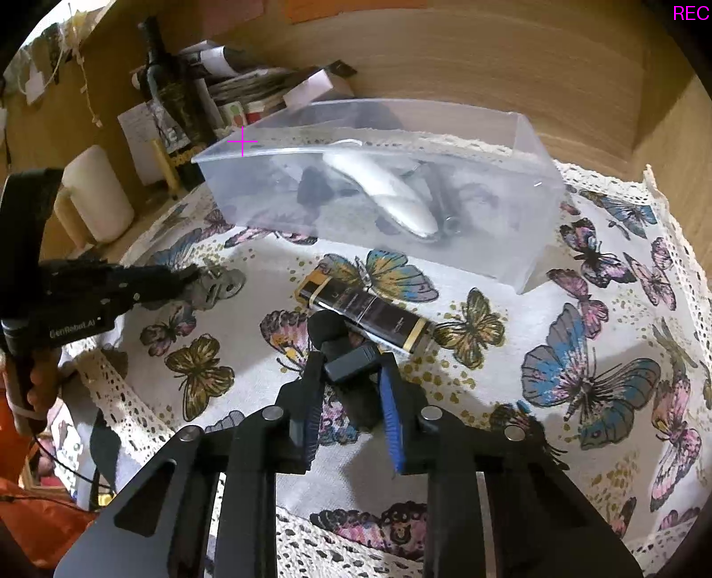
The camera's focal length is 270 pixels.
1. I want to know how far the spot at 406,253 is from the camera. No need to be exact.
approximately 18 cm
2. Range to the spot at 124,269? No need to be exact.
approximately 16 cm
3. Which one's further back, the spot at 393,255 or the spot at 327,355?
the spot at 393,255
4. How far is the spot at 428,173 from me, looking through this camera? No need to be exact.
approximately 12 cm
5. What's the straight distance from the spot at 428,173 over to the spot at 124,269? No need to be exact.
approximately 22 cm
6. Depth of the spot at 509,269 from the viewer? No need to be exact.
approximately 14 cm
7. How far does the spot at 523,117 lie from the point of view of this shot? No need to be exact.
approximately 17 cm
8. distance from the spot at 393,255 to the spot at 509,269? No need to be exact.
approximately 8 cm
